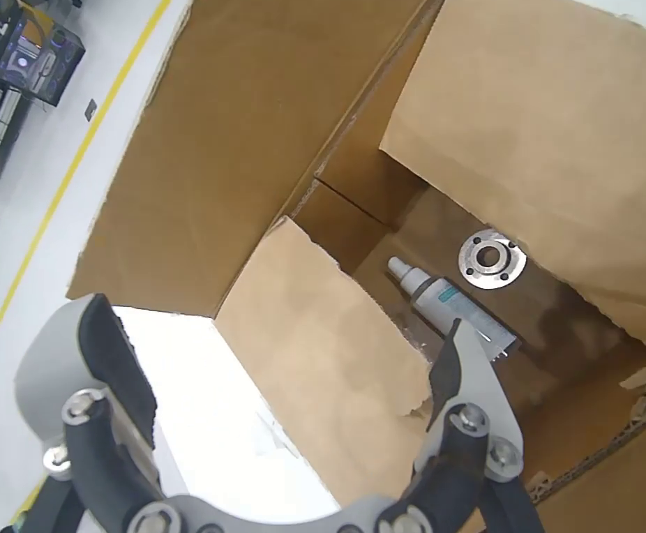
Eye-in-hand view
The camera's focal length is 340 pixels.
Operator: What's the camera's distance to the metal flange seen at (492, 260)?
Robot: Maybe 34.3 cm.
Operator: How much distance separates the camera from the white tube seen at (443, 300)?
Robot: It's 32.7 cm away.
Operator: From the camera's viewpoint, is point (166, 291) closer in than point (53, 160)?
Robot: yes
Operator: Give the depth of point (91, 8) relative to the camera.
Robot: Point (91, 8) sits about 226.4 cm away.
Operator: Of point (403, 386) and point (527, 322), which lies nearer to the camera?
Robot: Point (403, 386) sits closer.
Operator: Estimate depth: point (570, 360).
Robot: Maybe 29.9 cm.
